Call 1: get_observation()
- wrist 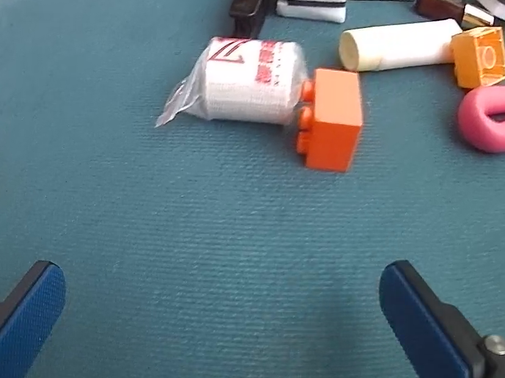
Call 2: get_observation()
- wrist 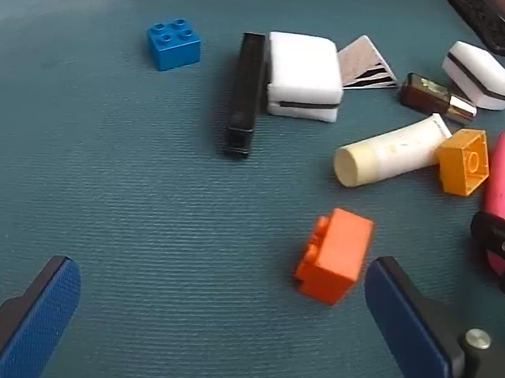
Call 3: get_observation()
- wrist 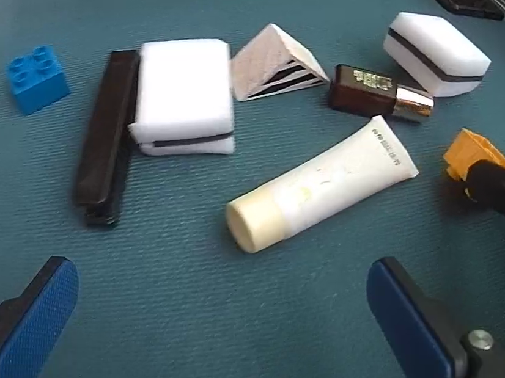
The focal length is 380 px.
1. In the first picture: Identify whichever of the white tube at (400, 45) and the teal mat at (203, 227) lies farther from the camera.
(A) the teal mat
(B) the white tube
(B)
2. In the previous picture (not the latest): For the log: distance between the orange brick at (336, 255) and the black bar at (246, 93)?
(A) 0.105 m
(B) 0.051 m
(A)
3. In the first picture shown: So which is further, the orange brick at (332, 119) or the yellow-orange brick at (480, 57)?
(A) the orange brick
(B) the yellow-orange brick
(B)
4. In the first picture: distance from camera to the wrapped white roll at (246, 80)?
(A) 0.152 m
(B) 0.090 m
(A)
